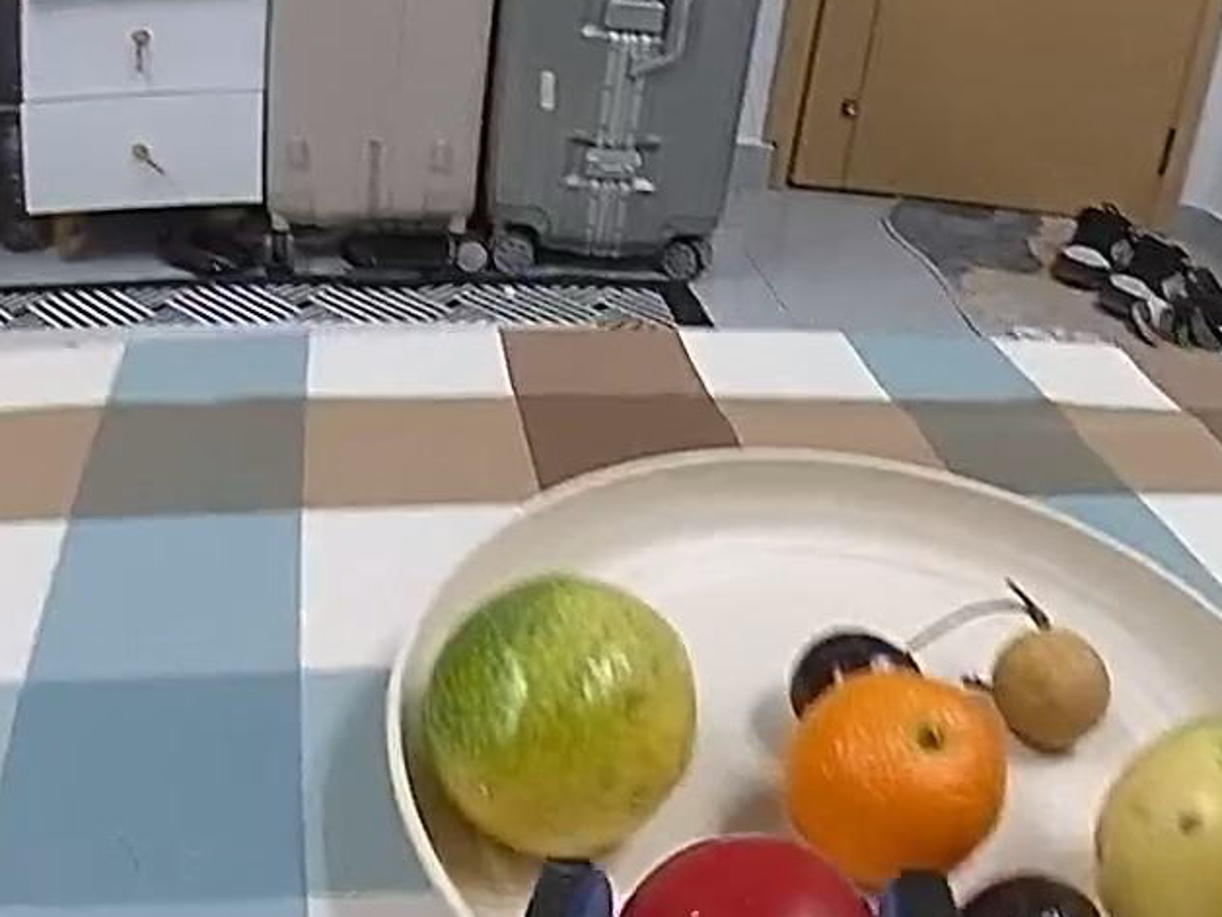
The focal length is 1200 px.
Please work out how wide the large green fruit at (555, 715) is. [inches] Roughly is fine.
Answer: 2 in
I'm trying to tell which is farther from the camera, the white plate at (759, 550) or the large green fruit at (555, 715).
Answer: the white plate
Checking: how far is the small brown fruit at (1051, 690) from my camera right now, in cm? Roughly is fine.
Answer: 26 cm
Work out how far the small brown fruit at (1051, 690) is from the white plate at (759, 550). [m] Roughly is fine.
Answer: 0.08 m
